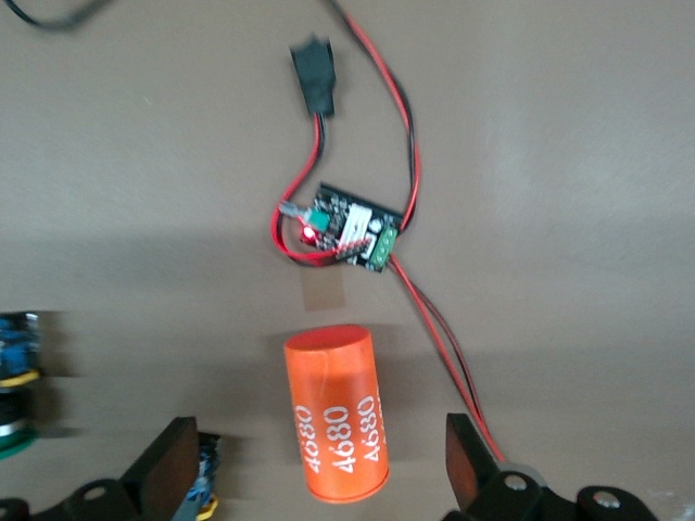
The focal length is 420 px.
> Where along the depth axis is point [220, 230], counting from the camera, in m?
0.238 m.
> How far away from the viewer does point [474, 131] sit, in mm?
231 mm.
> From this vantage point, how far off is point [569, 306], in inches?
9.5 in.
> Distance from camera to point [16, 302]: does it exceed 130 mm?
Yes.
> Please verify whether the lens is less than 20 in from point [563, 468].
Yes.
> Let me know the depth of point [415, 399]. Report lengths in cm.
24.7 cm.
